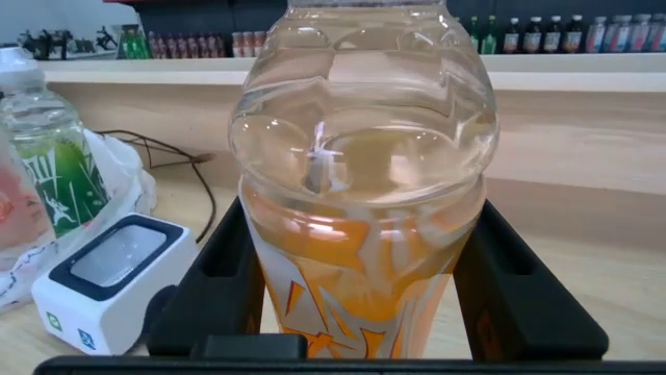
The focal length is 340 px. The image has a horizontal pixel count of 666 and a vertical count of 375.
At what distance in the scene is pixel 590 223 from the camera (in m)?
0.408

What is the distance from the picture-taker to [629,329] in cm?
28.7

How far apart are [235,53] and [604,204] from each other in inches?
80.51

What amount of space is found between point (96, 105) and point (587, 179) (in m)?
0.982

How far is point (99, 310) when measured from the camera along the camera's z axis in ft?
0.878

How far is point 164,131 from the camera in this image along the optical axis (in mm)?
754

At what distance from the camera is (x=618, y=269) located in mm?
344

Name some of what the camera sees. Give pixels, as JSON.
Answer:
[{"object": "bottle", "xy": [364, 208]}]

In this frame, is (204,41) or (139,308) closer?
(139,308)

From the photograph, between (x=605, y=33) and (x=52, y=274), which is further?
(x=605, y=33)

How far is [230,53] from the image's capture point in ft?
7.232

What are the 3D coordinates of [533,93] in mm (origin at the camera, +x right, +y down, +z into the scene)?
(267, -121, 440)

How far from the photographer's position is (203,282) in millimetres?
77

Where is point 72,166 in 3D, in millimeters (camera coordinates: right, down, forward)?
(-299, -23, 392)

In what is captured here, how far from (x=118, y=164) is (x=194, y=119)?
9.81 inches

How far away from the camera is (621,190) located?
458mm

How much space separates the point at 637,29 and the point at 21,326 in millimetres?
2020
